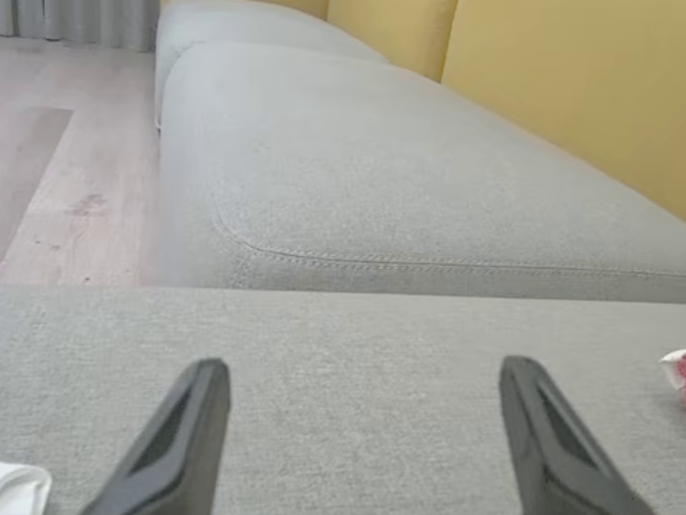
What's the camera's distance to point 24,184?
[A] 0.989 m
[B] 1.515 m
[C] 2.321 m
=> B
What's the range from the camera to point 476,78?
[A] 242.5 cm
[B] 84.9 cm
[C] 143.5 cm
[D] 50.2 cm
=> C
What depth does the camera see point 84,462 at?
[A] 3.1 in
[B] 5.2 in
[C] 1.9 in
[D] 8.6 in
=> D
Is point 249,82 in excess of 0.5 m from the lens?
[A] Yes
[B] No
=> A
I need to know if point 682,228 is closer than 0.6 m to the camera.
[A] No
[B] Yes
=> A
